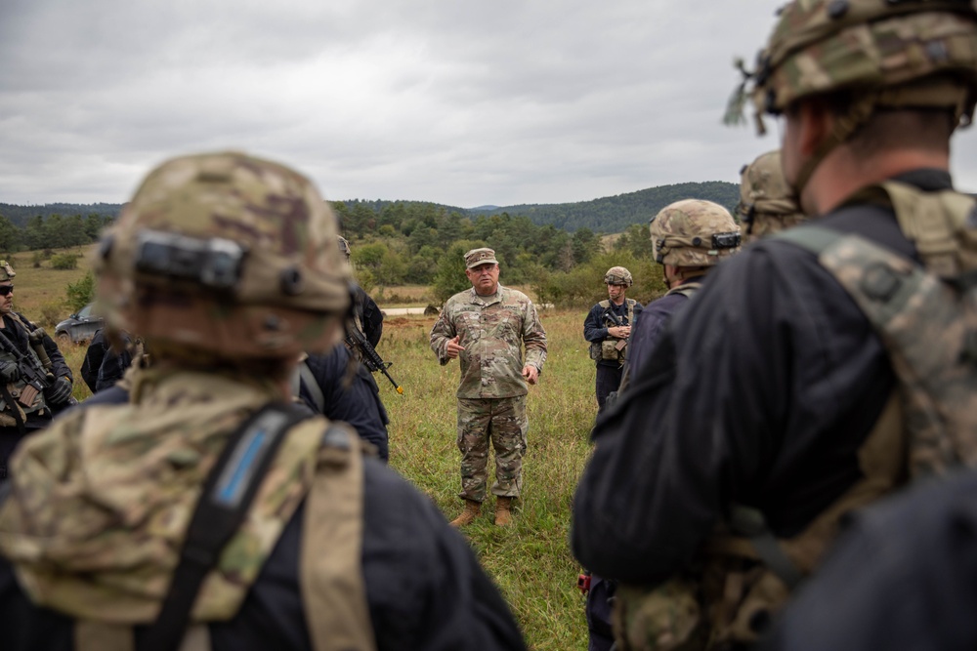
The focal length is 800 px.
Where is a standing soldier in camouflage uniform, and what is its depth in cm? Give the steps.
Position in the image: (489, 380)
Edges: (488, 249), (497, 524)
Span in the image = √((497 − 488)² + (524 − 249)²) = 275 px
Real span ≈ 171.0 cm
Distance from the camera = focal length × real span / span in the image = 800 × 171.0 / 275 = 497.5 cm
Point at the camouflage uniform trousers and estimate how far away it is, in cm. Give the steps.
Position in the image: (502, 440)
Edges: (484, 500), (494, 398)
Span in the image = √((494 − 484)² + (500 − 398)²) = 102 px
Real span ≈ 63.3 cm
Distance from the camera = focal length × real span / span in the image = 800 × 63.3 / 102 = 496.5 cm
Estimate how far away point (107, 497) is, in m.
1.708
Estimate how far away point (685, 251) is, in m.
3.363
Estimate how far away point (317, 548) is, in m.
1.752
